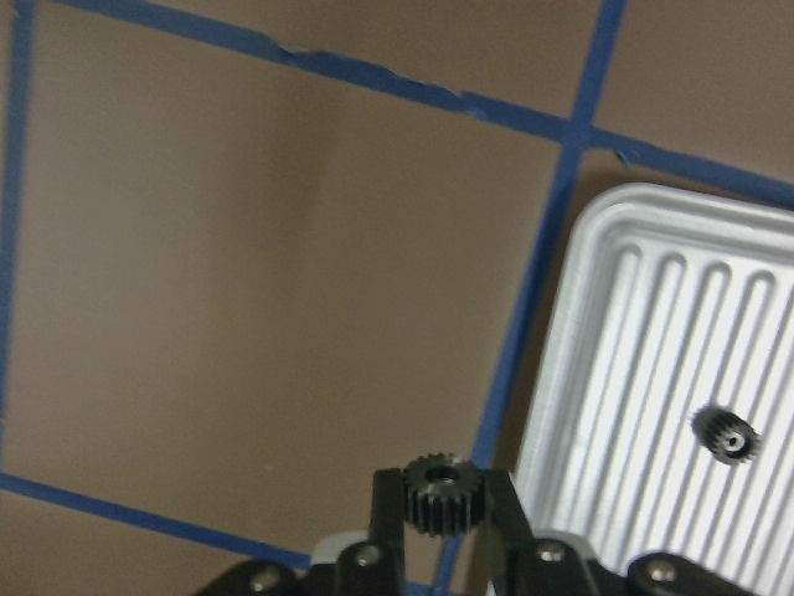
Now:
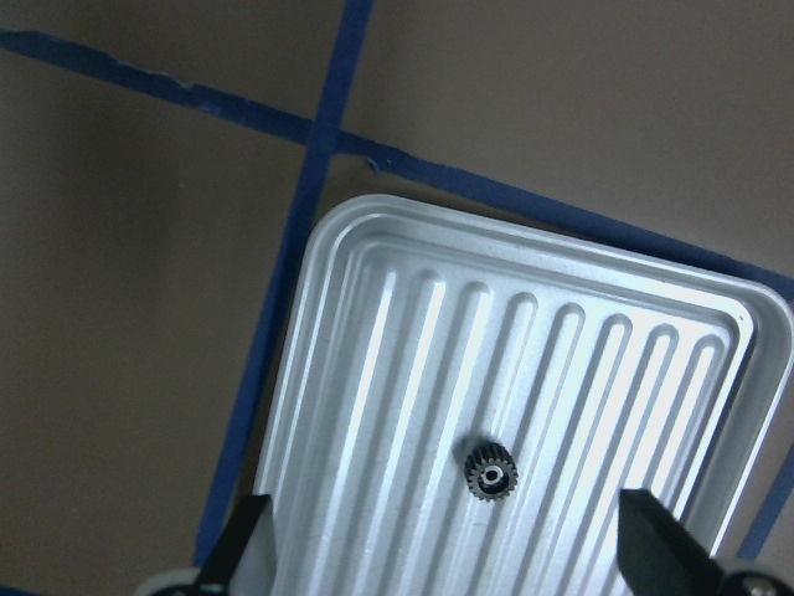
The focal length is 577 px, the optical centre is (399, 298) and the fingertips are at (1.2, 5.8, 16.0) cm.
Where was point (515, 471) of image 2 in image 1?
[755, 439]
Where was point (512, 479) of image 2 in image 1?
[753, 447]
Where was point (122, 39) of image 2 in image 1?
[400, 54]
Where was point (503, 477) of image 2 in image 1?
[744, 444]
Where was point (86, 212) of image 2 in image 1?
[366, 213]
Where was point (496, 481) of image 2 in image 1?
[738, 448]
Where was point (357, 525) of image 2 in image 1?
[602, 488]
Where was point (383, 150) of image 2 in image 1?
[632, 144]
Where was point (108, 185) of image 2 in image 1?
[386, 187]
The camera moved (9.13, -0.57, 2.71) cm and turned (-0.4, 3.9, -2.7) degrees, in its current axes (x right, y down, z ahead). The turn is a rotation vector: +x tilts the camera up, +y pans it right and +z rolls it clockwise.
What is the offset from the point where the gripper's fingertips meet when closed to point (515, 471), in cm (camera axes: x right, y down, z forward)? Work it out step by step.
In image 1: (755, 439)
Lens distortion: small
With the camera's turn undone = (755, 439) rotated by (0.4, -3.9, 2.7) degrees = (696, 445)
Disparity in x = 696 − 515 = 181 px
Pixels from centre = 696 − 399 = 297 px
Depth = (focal length × move right − pixels from centre × move ahead) / disparity = (577 × 9.13 − 297 × 2.71) / 181 = (5268.01 − 804.87) / 181 = 4463.14 / 181 = 24.7 cm
Right of the camera = (x − centre x) × depth / focal length = (515 − 399) × 24.7 / 577 = 5.0 cm
Down from the camera = (y − centre y) × depth / focal length = (471 − 298) × 24.7 / 577 = 7.4 cm
From the fingertips = (right, down, depth) − fingertips = (5.0, 7.4, 24.7) − (1.2, 5.8, 16.0) = (3.8, 1.6, 8.7) cm
Would closing now pinch that exact spot? no
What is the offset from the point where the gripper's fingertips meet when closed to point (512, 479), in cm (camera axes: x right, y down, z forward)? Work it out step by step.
In image 1: (753, 447)
Lens distortion: small
With the camera's turn undone = (753, 447) rotated by (0.4, -3.9, 2.7) degrees = (694, 452)
Disparity in x = 694 − 512 = 182 px
Pixels from centre = 694 − 399 = 295 px
Depth = (focal length × move right − pixels from centre × move ahead) / disparity = (577 × 9.13 − 295 × 2.71) / 182 = (5268.01 − 799.45) / 182 = 4468.56 / 182 = 24.6 cm
Right of the camera = (x − centre x) × depth / focal length = (512 − 399) × 24.6 / 577 = 4.8 cm
Down from the camera = (y − centre y) × depth / focal length = (479 − 298) × 24.6 / 577 = 7.7 cm
From the fingertips = (right, down, depth) − fingertips = (4.8, 7.7, 24.6) − (1.2, 5.8, 16.0) = (3.6, 1.9, 8.6) cm
Would closing now pinch that exact spot? no
